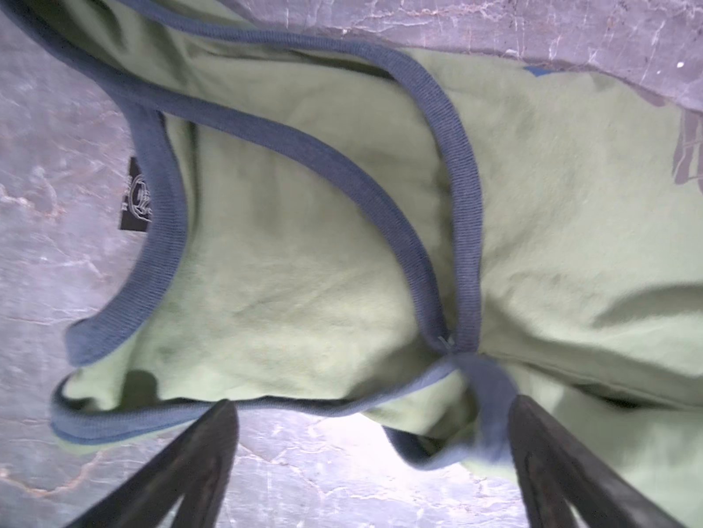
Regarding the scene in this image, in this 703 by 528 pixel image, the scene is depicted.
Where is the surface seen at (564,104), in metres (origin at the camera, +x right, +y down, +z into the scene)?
(0.115, -0.080, 0.148)

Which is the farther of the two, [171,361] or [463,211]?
[171,361]

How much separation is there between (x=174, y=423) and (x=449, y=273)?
16.3 centimetres

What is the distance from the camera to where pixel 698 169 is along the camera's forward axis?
14.6 cm

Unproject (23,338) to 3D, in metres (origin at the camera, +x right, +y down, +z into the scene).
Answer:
(-0.198, 0.042, 0.197)

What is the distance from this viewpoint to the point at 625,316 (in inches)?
5.89

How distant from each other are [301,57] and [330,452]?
217 millimetres

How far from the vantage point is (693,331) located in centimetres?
14.7

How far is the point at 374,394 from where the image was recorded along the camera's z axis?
0.16m

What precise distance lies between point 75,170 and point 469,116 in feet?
0.73

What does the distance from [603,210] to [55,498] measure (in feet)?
1.22

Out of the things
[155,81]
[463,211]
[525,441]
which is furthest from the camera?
[155,81]

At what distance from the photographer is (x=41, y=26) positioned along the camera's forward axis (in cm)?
15.6

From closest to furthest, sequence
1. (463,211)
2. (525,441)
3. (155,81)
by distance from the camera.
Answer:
(525,441) < (463,211) < (155,81)

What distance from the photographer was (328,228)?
0.550 ft

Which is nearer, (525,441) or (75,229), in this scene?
(525,441)

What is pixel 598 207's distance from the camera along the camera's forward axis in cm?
14.9

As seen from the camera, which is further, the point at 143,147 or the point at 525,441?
the point at 143,147

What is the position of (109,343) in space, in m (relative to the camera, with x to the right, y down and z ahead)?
(-0.117, 0.036, 0.154)

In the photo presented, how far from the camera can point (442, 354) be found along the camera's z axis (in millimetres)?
153

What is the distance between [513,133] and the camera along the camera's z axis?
150mm

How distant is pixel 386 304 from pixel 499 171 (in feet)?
0.29

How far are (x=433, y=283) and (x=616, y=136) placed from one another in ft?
0.41
